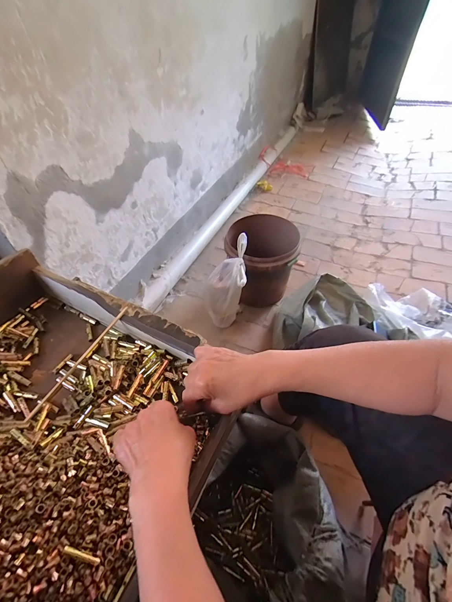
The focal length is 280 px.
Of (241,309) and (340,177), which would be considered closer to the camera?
(241,309)

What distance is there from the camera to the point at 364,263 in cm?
125.3

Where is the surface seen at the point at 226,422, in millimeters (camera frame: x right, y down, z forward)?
(1, 162, 374)

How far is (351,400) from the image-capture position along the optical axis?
1.151 ft

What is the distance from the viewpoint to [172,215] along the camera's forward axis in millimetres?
1094

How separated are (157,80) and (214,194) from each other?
0.57 metres

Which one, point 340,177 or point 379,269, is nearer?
point 379,269

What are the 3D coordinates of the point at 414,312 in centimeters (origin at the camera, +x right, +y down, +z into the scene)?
(63.1, 3.9, 94.2)

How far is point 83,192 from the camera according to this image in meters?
0.70

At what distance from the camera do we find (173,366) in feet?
1.54

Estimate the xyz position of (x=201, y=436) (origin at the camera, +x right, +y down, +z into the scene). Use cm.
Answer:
(-3.4, 19.3, 39.8)

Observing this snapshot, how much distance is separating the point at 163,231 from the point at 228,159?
0.61m

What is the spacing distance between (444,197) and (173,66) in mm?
1496

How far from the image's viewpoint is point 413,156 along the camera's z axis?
1.92 meters

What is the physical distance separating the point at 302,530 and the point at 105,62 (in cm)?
101.6

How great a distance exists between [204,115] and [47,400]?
1.07 m

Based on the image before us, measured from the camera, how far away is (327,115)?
2.00 metres

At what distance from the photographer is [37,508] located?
31.6 centimetres

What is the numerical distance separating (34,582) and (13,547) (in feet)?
0.14

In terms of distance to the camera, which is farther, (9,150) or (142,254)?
(142,254)

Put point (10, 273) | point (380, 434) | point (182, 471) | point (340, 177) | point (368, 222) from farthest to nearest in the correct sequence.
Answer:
point (340, 177) > point (368, 222) > point (10, 273) > point (380, 434) > point (182, 471)

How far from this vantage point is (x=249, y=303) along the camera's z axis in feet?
3.53

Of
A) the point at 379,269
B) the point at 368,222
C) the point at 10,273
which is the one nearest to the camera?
the point at 10,273
